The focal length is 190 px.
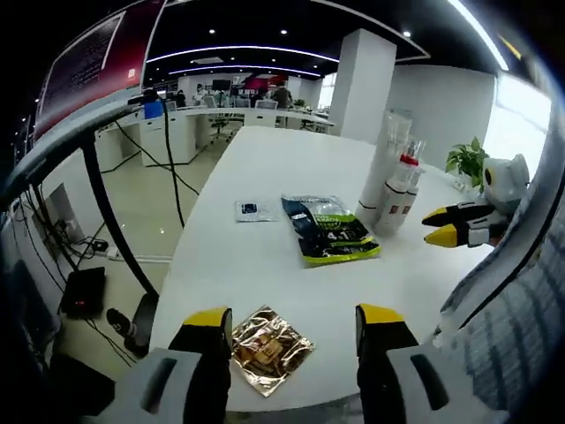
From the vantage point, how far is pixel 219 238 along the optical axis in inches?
8.83

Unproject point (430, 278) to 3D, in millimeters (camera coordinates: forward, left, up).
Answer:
(214, -210, -83)

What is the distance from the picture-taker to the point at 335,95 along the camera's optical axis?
7.482 ft

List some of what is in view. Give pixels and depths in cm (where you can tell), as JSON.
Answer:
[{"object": "white worktop", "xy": [265, 169], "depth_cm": 42.6}, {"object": "bottles", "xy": [395, 181], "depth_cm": 23.1}, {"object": "potted plant", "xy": [467, 161]}]

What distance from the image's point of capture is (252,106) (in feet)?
9.38

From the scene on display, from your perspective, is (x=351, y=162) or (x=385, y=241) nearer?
(x=385, y=241)

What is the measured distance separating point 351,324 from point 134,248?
1411 millimetres

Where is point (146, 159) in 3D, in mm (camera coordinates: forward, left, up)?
(1878, 1968, 879)

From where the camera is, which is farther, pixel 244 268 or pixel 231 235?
pixel 231 235

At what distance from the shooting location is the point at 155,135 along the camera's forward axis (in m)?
1.71

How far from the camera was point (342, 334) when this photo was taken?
148 mm

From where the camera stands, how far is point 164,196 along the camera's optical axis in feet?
4.87

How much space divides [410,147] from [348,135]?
2.43m

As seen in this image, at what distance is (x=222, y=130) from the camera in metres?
3.15

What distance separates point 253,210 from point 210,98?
3.40 m

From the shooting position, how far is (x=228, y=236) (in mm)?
230

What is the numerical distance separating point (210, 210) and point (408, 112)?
330.8 cm

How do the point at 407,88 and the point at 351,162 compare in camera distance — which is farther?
the point at 407,88
